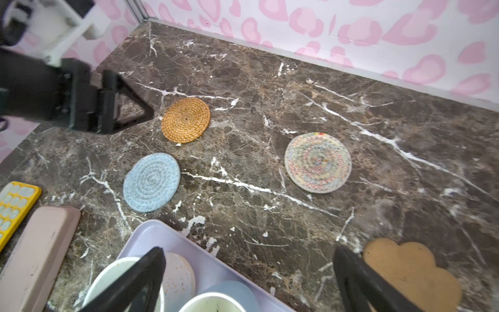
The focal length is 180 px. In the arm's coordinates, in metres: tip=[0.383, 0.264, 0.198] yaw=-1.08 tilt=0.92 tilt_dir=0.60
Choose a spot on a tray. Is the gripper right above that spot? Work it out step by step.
Tray: at (153, 234)
Spot straight below the gripper: (263, 248)
Error right in the image: about -0.180 m
Error up in the image: about 0.020 m
Image right, in the arm's axes = (cos(yaw), sin(yaw)) = (cos(-1.08), sin(-1.08)) = (0.471, -0.882)
Image up, in the arm's axes = (-sin(yaw), cos(yaw)) = (0.882, 0.471)
Move = error right * image right + error up * image up = -0.180 * (0.471, -0.882) + 0.020 * (0.882, 0.471) = (-0.067, 0.168) m
Goal = tip + move = (0.383, 0.264) + (-0.067, 0.168) = (0.316, 0.432) m
Length of the move = sqrt((-0.067)^2 + 0.168^2) = 0.181 m
Lined up (within 0.02 m)? 0.181 >= 0.02, so no
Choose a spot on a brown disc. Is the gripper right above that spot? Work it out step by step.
Brown disc: at (186, 118)
Spot straight below the gripper: (263, 248)
Error right in the image: about -0.153 m
Error up in the image: about 0.231 m
Image right, in the arm's axes = (cos(yaw), sin(yaw)) = (cos(-1.08), sin(-1.08)) = (0.471, -0.882)
Image up, in the arm's axes = (-sin(yaw), cos(yaw)) = (0.882, 0.471)
Move = error right * image right + error up * image up = -0.153 * (0.471, -0.882) + 0.231 * (0.882, 0.471) = (0.132, 0.244) m
Goal = tip + move = (0.383, 0.264) + (0.132, 0.244) = (0.515, 0.508) m
Length of the move = sqrt(0.132^2 + 0.244^2) = 0.277 m
Lined up (within 0.02 m)? 0.277 >= 0.02, so no
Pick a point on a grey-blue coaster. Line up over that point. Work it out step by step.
Grey-blue coaster: at (153, 178)
Spot straight below the gripper: (263, 248)
Error right in the image: about -0.199 m
Error up in the image: about 0.111 m
Image right, in the arm's axes = (cos(yaw), sin(yaw)) = (cos(-1.08), sin(-1.08)) = (0.471, -0.882)
Image up, in the arm's axes = (-sin(yaw), cos(yaw)) = (0.882, 0.471)
Move = error right * image right + error up * image up = -0.199 * (0.471, -0.882) + 0.111 * (0.882, 0.471) = (0.004, 0.228) m
Goal = tip + move = (0.383, 0.264) + (0.004, 0.228) = (0.387, 0.492) m
Length of the move = sqrt(0.004^2 + 0.228^2) = 0.228 m
Lined up before moving (within 0.02 m)? 0.228 >= 0.02, so no
